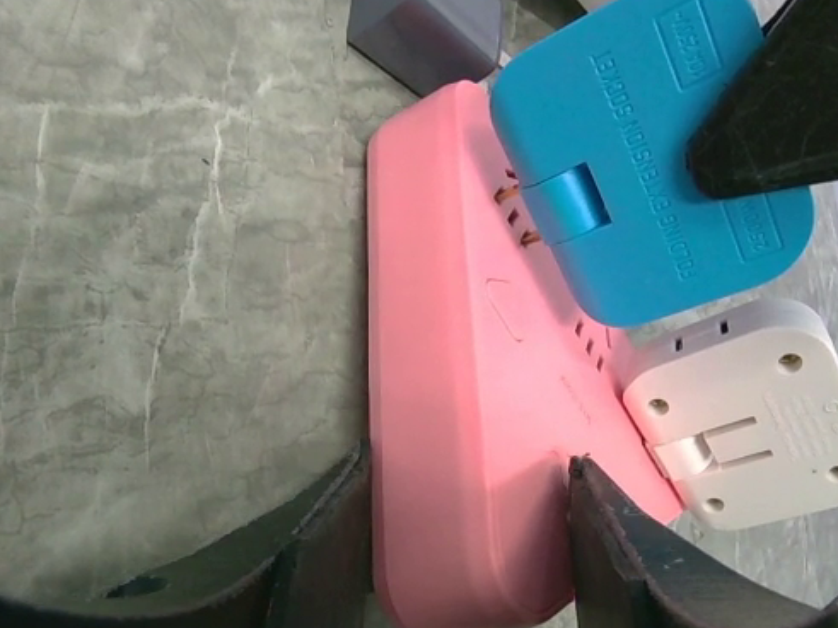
Along the image's vertical axis, the small grey block at (427,26) is displaced from the white adapter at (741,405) in this direction: up.
Horizontal centring requires the white adapter to move toward the left.
To place the small grey block at (427,26) at the white adapter, the robot would have to move it horizontally to the right in the image.
